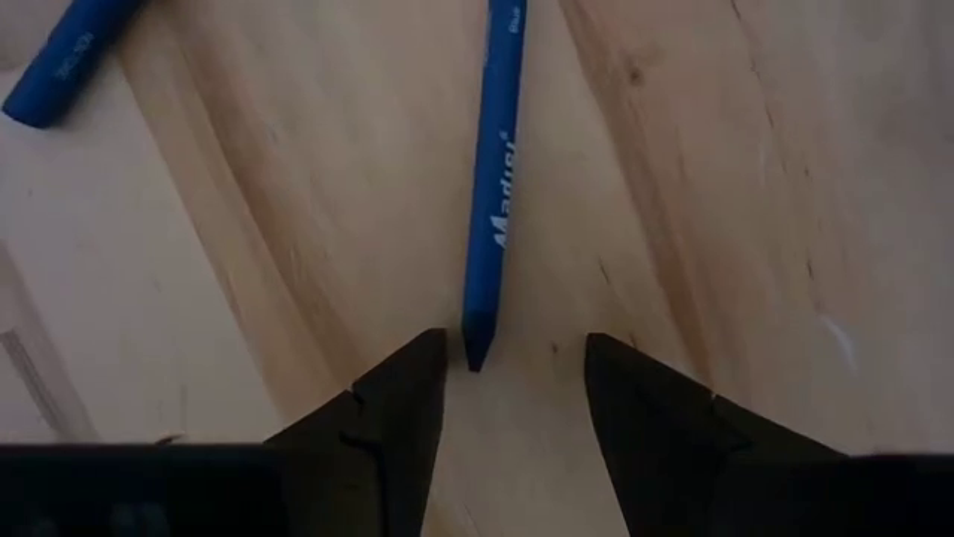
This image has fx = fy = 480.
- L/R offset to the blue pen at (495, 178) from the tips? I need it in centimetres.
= left 0.7
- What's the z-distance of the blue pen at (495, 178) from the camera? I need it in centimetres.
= 10.1
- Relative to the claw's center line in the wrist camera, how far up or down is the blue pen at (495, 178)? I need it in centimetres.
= up 3.9
